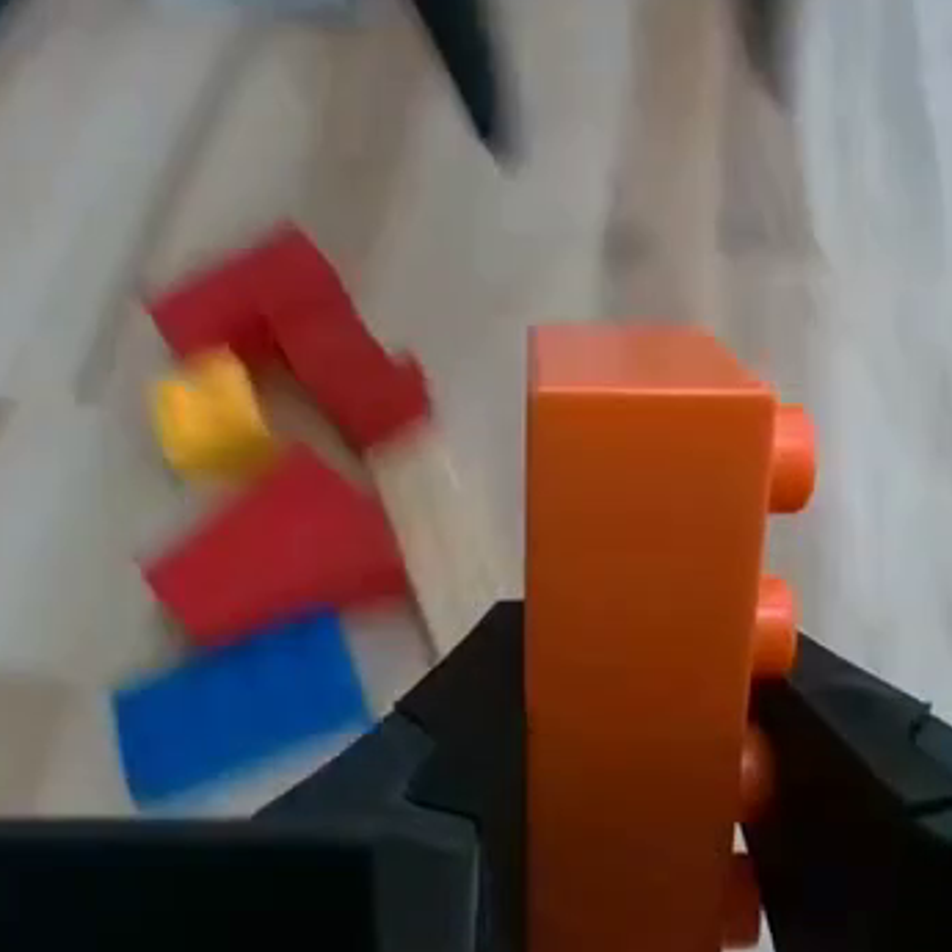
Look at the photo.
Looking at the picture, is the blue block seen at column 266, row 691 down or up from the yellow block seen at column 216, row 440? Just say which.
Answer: down
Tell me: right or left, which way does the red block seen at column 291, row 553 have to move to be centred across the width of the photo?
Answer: right
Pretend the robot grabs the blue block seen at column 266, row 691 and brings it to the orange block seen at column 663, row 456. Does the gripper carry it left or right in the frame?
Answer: right
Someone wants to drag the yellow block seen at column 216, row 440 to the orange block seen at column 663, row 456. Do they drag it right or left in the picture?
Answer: right
